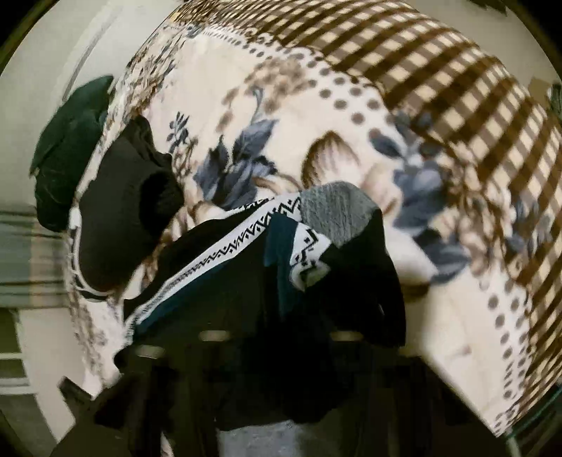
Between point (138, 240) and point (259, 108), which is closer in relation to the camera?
point (259, 108)

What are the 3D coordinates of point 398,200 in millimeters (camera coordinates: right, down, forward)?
(87, -28, 140)

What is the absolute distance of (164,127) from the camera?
0.294m

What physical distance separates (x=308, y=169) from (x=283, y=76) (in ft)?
0.377

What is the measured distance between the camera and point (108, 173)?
0.862ft

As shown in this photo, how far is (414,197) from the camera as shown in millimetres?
134

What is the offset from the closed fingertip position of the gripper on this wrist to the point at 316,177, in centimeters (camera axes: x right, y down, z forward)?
(2.9, -8.5, 3.8)

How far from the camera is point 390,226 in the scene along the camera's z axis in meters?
0.144

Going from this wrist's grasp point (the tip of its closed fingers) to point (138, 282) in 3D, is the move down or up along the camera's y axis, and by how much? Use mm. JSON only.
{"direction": "down", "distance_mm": 39}

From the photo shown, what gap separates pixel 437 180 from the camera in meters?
0.124

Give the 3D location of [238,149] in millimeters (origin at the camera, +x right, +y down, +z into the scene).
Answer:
(-42, -89, 204)

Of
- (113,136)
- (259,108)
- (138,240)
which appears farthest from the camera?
(113,136)

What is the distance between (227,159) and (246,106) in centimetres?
6.3

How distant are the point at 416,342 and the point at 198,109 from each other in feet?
1.178

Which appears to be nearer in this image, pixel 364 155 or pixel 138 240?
pixel 364 155

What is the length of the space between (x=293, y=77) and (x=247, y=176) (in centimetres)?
11.6

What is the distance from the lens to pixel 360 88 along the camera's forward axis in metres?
0.146

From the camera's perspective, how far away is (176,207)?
24.4cm

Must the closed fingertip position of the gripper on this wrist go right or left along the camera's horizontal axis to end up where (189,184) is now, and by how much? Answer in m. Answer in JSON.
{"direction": "left", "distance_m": 0.109}

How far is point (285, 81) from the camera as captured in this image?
18.0 centimetres

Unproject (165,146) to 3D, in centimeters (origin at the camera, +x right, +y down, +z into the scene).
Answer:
(-17.7, -14.2, 28.4)

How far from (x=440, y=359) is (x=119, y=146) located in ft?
1.628

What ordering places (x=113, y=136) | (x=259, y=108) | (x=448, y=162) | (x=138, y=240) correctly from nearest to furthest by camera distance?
(x=448, y=162)
(x=259, y=108)
(x=138, y=240)
(x=113, y=136)

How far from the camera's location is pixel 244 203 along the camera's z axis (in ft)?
0.651

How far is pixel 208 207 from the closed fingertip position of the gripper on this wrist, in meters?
0.138

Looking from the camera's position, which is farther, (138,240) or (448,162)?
(138,240)

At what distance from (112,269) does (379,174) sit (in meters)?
0.387
